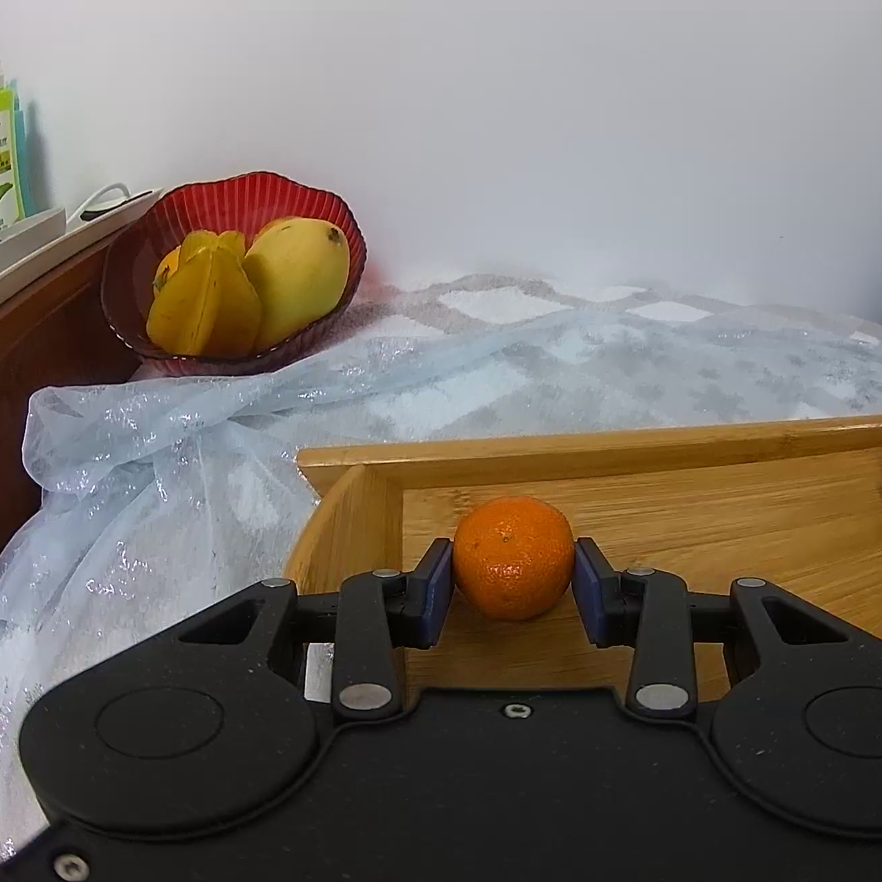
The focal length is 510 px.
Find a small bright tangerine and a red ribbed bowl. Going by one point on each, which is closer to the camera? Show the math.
Small bright tangerine: pixel (513, 552), depth ≈ 13.9 cm
Red ribbed bowl: pixel (245, 203), depth ≈ 37.2 cm
Compare the depths: 13.9 < 37.2
Closer: small bright tangerine
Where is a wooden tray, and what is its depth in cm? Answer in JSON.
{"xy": [788, 503], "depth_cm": 21.0}
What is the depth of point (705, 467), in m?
0.228
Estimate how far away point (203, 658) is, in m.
0.060
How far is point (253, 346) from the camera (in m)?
0.301
